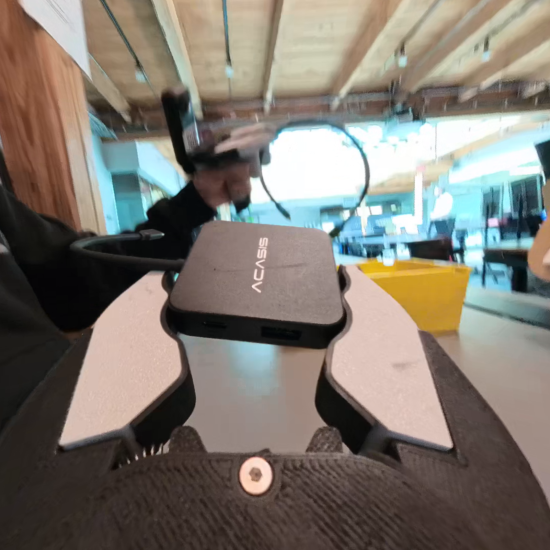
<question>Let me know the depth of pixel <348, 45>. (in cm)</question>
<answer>403.0 cm.</answer>
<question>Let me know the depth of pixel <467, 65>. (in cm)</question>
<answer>496.4 cm.</answer>
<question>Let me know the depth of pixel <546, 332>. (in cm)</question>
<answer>44.5 cm.</answer>
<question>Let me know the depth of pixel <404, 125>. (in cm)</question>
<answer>510.1 cm.</answer>
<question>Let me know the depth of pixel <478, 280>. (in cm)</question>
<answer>465.7 cm.</answer>
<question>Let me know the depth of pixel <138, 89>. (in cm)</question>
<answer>432.7 cm.</answer>
